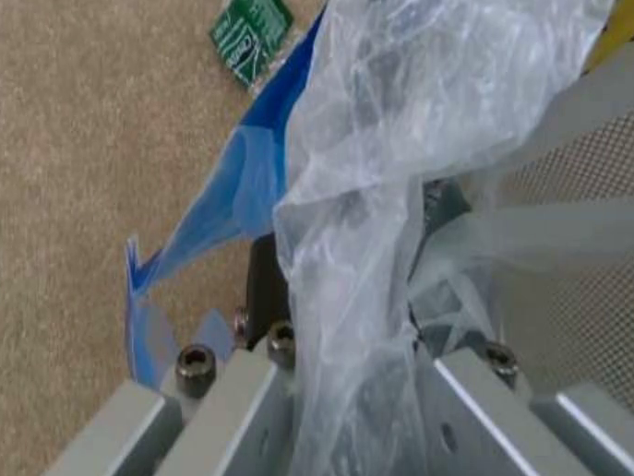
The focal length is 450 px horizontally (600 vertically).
Input: Which one is closer to the lens, the spot at [118, 264] or the spot at [190, 31], in this image?
Output: the spot at [118, 264]
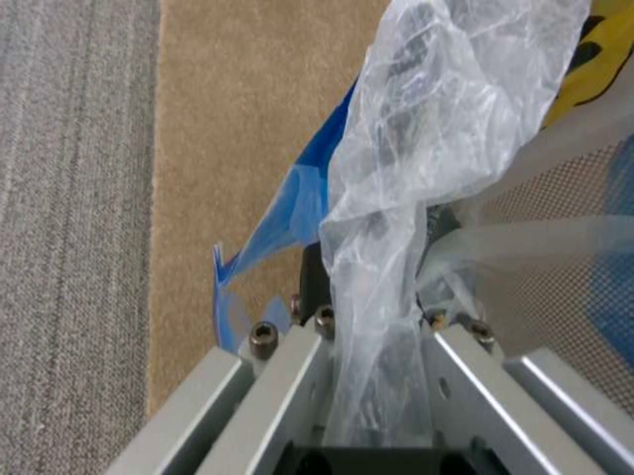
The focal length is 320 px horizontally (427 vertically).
Input: Which one is closer to the lens, the spot at [568, 132] or the spot at [206, 273], in this image?
Output: the spot at [568, 132]
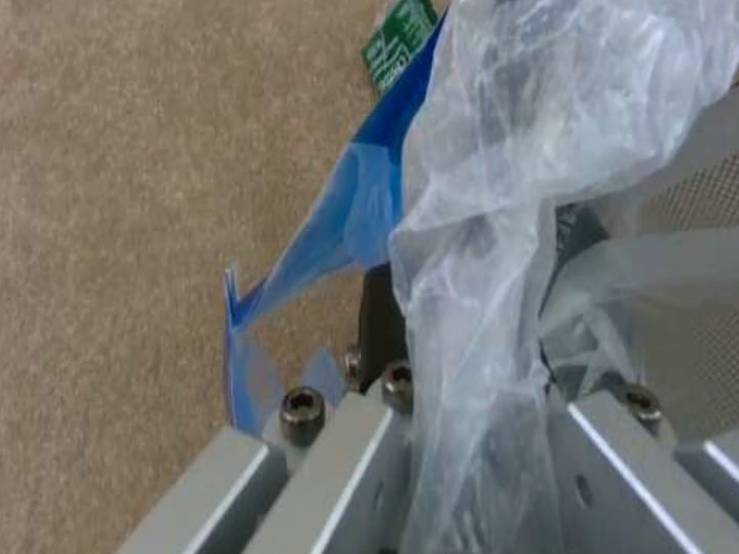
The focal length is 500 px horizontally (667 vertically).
Input: Which one is closer to the lens, the spot at [76, 45] or the spot at [3, 423], in this image?
Output: the spot at [3, 423]
